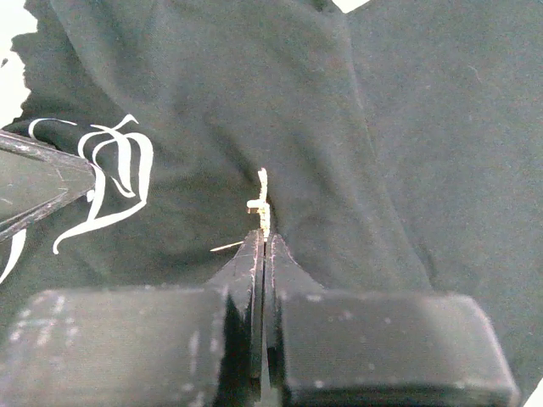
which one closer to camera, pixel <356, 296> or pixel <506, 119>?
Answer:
Pixel <356, 296>.
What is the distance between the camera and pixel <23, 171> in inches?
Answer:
About 4.4 inches.
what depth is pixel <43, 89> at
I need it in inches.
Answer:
About 6.1 inches.
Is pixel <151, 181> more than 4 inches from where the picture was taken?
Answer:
Yes.
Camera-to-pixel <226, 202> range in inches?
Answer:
About 6.6 inches.
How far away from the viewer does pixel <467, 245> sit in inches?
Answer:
About 7.2 inches.
